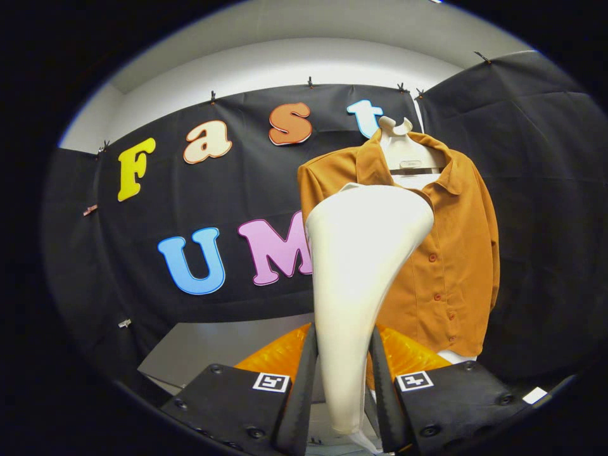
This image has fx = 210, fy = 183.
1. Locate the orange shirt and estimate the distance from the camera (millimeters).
(453, 253), 331 millimetres
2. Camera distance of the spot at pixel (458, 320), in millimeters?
313 millimetres.
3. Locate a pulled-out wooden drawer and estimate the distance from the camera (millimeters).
I don't see the pulled-out wooden drawer anywhere in the frame.
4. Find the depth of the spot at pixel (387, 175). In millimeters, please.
About 308 millimetres.
